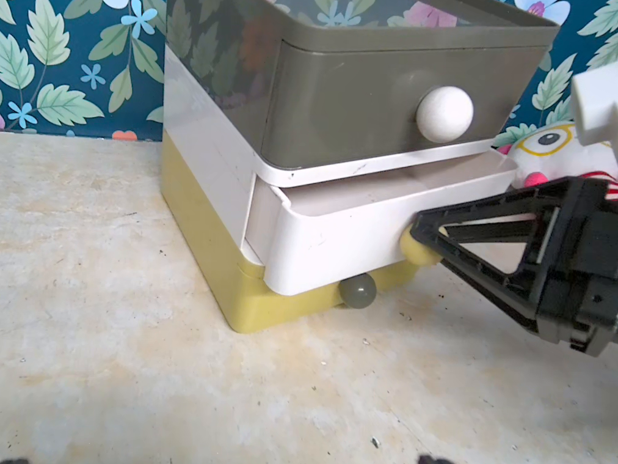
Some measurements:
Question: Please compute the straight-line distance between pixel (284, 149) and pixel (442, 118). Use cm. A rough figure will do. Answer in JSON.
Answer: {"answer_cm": 9}

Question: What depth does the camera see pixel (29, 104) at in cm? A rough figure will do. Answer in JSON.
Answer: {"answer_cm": 45}

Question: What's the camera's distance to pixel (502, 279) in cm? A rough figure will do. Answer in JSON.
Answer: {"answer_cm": 23}

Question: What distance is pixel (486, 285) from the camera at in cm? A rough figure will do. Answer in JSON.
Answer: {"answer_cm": 24}

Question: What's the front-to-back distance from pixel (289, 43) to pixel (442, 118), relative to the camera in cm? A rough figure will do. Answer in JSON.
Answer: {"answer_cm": 5}

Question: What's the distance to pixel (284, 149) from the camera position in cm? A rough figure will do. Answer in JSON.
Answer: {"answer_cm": 23}

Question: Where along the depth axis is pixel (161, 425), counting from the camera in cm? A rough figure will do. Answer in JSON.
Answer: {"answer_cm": 25}

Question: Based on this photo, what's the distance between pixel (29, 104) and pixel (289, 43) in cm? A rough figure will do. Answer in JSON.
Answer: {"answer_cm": 42}

